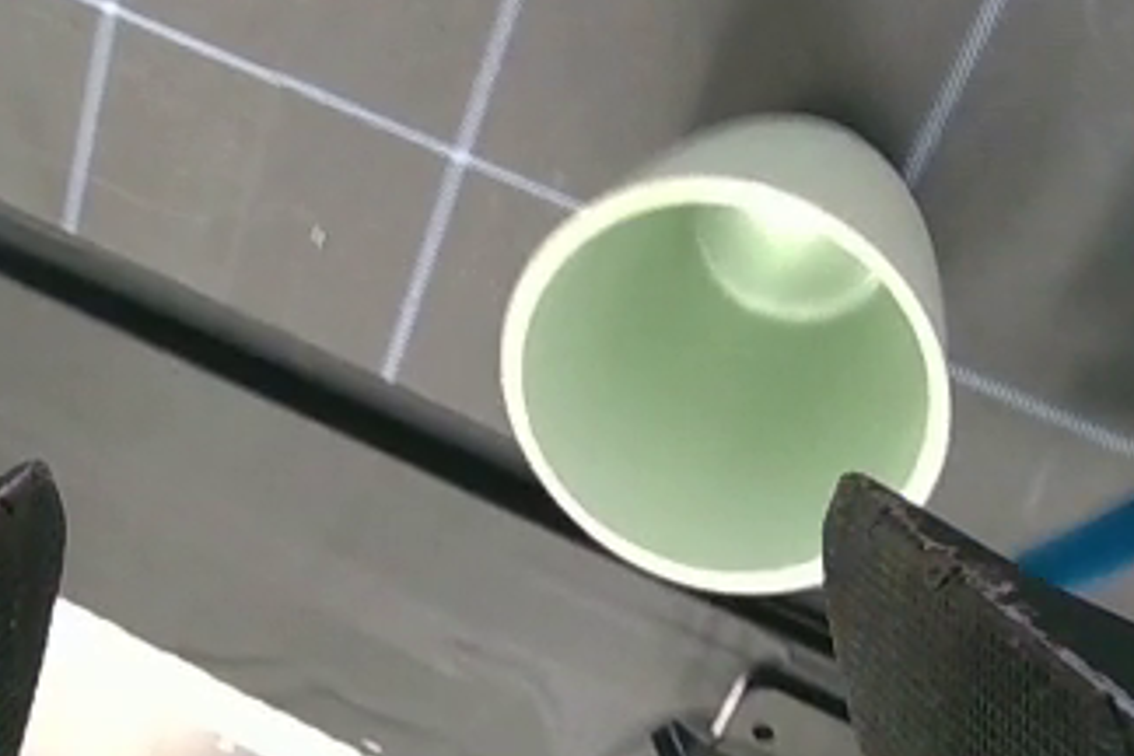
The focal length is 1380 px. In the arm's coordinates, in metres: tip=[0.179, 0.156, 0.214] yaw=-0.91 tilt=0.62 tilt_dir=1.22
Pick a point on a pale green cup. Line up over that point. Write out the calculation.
Pale green cup: pixel (719, 351)
Where the gripper would land: (756, 126)
Offset right in the image ≈ -0.001 m
Offset up in the image ≈ -0.049 m
Image right, in the arm's axes = (cos(yaw), sin(yaw)) = (cos(-0.91), sin(-0.91)) = (0.614, -0.790)
Image up, in the arm's axes = (-sin(yaw), cos(yaw)) = (0.790, 0.614)
Move = offset right × image right + offset up × image up = -0.001 × (0.614, -0.790) + (-0.049) × (0.790, 0.614) = (-0.039, -0.029) m
Target = tip + move = (0.179, 0.156) + (-0.039, -0.029) = (0.140, 0.127) m
Distance to move = √((-0.039)² + (-0.029)²) = 0.049 m
Lined up before the move (within 0.02 m)? 0.049 ≥ 0.02, so no
